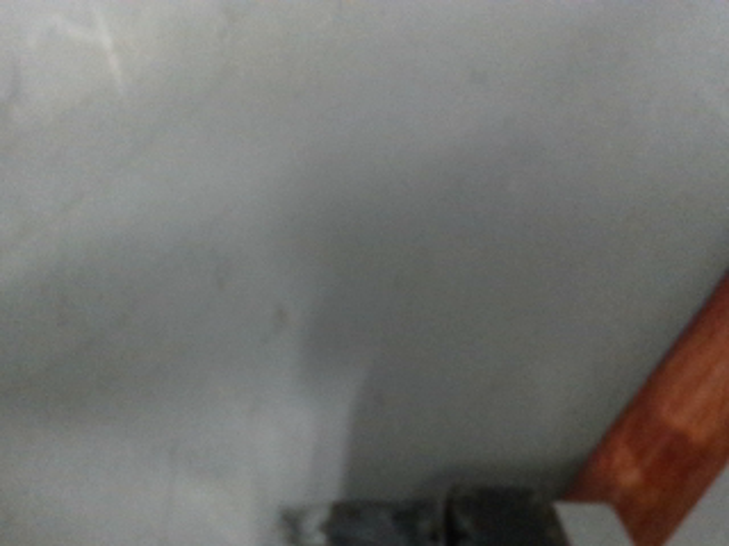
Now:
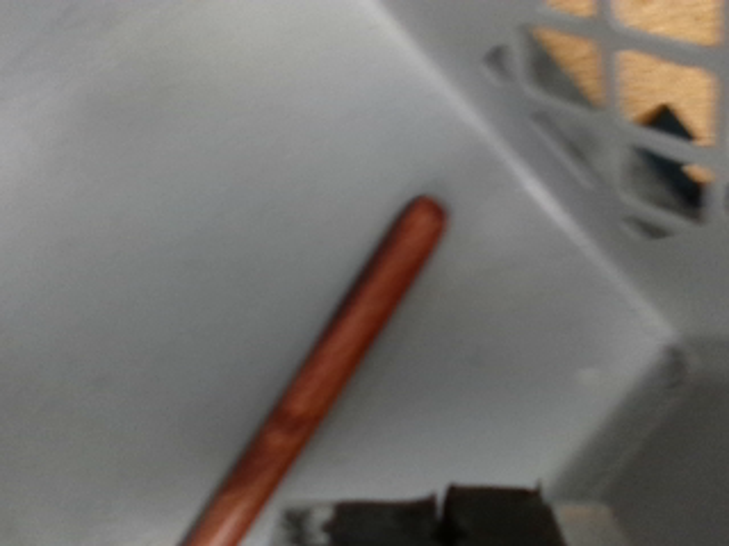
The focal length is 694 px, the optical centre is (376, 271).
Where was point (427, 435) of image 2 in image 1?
out of view
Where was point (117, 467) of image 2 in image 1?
[301, 490]
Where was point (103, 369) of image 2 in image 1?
[285, 288]
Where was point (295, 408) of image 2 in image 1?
[686, 416]
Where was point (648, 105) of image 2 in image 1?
out of view
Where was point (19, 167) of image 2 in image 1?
out of view
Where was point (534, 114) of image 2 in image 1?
out of view
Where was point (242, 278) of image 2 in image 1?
[579, 118]
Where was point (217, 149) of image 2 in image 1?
out of view
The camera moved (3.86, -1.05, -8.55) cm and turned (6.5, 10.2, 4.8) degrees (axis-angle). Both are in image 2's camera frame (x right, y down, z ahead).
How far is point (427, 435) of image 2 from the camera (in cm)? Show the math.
Same point in image 1: out of view, so can't triangulate
Depth ≈ 17.2 cm
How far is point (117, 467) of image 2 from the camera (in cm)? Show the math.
Same point in image 1: (301, 490)
Lens distortion: small
Corrected for the turn = (301, 490) rotated by (-6.5, -10.2, -4.8) degrees = (190, 601)
Shift in y = 601 - 467 = 134 px
Pixels from centre = 601 - 271 = 330 px
Depth = (focal length * move down - pixels from centre * move ahead) / shift = (694 * (-1.05) - 330 * (-8.55)) / 134 = (-728.7 - (-2821.5)) / 134 = 2092.8 / 134 = 15.6 cm
